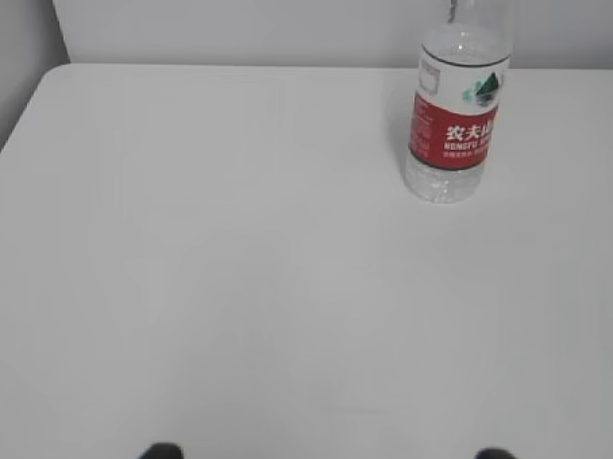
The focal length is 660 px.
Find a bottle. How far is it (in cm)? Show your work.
Pixel: (465, 53)
Edges: (417, 90), (496, 105)
Size in the image = sqrt((496 - 417)**2 + (105 - 90)**2) = 80 px
Physical size ~ 5.8 cm
Distance from the camera = focal length * physical size / size in the image = 660 * 5.8 / 80 = 47.9 cm
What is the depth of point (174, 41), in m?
0.719
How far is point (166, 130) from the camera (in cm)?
62.8
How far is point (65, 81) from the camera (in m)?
0.693
